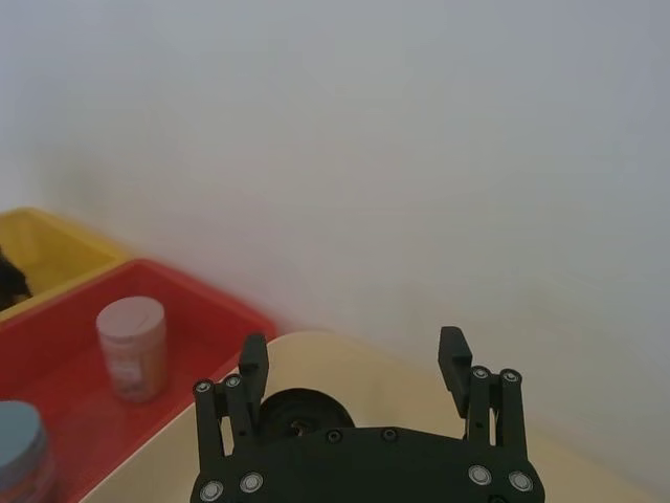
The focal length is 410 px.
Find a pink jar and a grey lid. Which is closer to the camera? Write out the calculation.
Pink jar: at (131, 324), depth: about 31.7 cm
Grey lid: at (22, 432), depth: about 23.2 cm
Compare the depths: 23.2 < 31.7
Closer to the camera: grey lid
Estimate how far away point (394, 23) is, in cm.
24.4
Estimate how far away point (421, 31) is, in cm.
23.9
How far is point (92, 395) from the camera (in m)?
0.35
